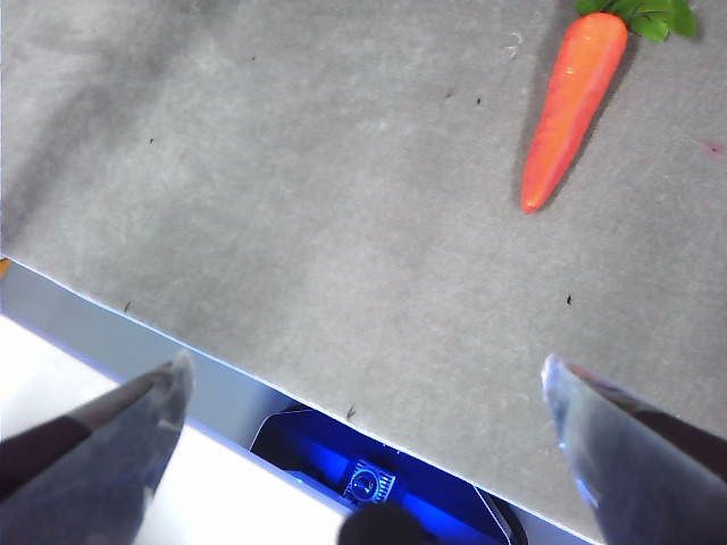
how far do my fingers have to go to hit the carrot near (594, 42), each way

Right by 147mm; up by 90mm; forward by 256mm

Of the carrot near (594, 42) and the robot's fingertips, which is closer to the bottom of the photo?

The robot's fingertips

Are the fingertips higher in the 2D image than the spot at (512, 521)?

Yes

